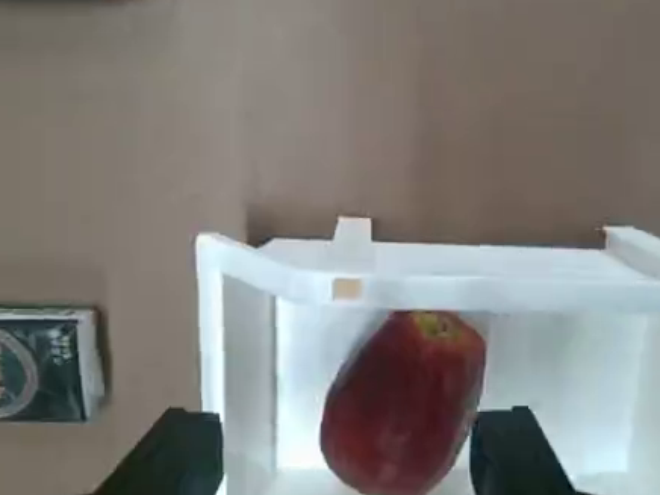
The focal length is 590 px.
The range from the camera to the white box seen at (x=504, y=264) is 25 cm.
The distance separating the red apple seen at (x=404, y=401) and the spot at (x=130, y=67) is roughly 20 cm.
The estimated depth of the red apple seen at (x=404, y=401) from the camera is 25 cm.
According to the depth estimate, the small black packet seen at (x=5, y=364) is 30 cm from the camera.
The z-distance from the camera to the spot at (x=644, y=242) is 25 cm.
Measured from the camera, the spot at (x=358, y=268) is 20 cm away.
